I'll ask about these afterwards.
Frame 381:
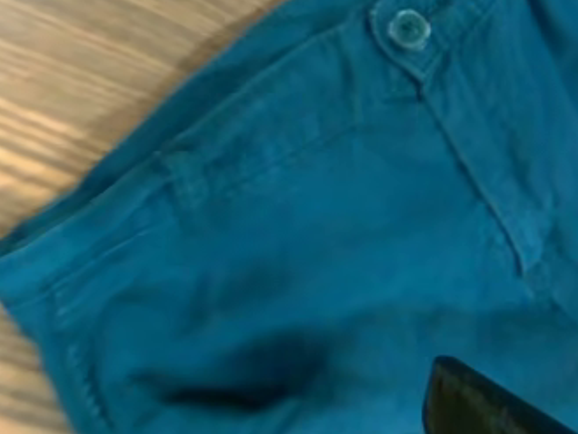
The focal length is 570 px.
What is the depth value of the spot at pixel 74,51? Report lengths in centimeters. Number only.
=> 18.1
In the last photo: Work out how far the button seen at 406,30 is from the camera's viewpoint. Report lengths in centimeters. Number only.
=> 24.3
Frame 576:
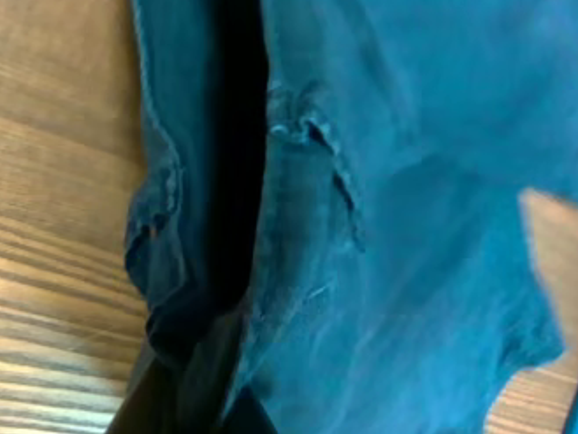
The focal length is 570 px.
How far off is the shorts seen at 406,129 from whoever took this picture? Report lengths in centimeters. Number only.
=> 37.6
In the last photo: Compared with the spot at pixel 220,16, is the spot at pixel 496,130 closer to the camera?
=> no
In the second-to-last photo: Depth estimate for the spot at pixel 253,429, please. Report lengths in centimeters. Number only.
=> 25.6
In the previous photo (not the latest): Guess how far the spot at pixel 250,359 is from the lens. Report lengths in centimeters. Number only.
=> 25.1
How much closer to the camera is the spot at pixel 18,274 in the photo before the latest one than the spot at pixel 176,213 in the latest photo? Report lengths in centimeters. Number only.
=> 5.9
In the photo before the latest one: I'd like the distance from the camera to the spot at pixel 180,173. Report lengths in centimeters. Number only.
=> 21.0
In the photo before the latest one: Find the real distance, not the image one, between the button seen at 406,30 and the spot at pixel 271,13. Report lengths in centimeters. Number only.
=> 6.2
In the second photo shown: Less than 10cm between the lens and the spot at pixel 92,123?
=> no
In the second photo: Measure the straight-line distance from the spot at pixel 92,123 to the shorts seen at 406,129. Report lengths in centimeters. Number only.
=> 21.8
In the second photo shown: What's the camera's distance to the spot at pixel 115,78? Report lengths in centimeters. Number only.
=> 22.5
